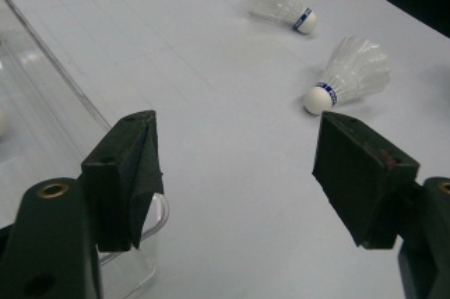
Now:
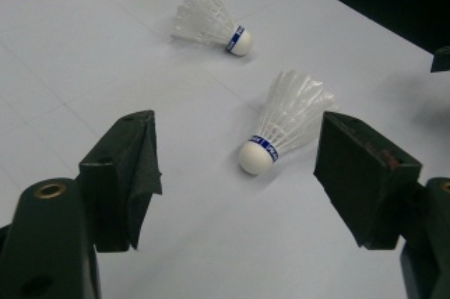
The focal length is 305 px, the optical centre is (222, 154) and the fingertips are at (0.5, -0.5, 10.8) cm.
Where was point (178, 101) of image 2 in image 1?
[254, 57]
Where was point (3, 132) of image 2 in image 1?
[129, 58]
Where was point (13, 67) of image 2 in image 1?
[133, 18]
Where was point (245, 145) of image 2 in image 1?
[311, 90]
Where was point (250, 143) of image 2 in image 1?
[315, 87]
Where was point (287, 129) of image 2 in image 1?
[346, 79]
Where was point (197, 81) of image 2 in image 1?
[270, 47]
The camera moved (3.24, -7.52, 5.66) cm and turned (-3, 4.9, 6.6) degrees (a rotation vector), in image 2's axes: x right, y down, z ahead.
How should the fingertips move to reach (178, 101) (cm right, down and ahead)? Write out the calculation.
Same point in image 1: (254, 57)
Lens distortion: small
Without the rotation = (254, 57) rotated by (3, -4.9, -6.6) degrees = (216, 38)
Disparity in y = 38 - 101 = -63 px
Pixels from centre = 38 - 154 = -116 px
Depth = (focal length · move down - pixels from centre · move ahead) / disparity = (305 · (-7.52) - (-116) · 5.66) / (-63) = (-2293.6 - (-656.56)) / (-63) = -1637.04 / (-63) = 26.0 cm
Right of the camera = (x - centre x) · depth / focal length = (178 - 222) · 26.0 / 305 = -3.8 cm
Down from the camera = (y - centre y) · depth / focal length = (101 - 154) · 26.0 / 305 = -4.5 cm
From the fingertips = (right, down, depth) - fingertips = (-3.8, -4.5, 26.0) - (0.5, -0.5, 10.8) = (-4.3, -4.0, 15.2) cm
Between the fingers? no
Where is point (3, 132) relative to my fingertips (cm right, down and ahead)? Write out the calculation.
Same point in image 1: (129, 58)
Lens distortion: small
Without the rotation = (129, 58) rotated by (3, -4.9, -6.6) degrees = (86, 50)
Disparity in x = 86 - 3 = 83 px
Pixels from centre = 86 - 222 = -136 px
Depth = (focal length · move right - pixels from centre · move ahead) / disparity = (305 · 3.24 - (-136) · 5.66) / 83 = (988.2 - (-769.76)) / 83 = 1757.96 / 83 = 21.2 cm
Right of the camera ≈ -15.4 cm
Down from the camera ≈ -1.6 cm
From the fingertips = (right, down, depth) - fingertips = (-15.4, -1.6, 21.2) - (0.5, -0.5, 10.8) = (-15.9, -1.1, 10.4) cm
Between the fingers? no
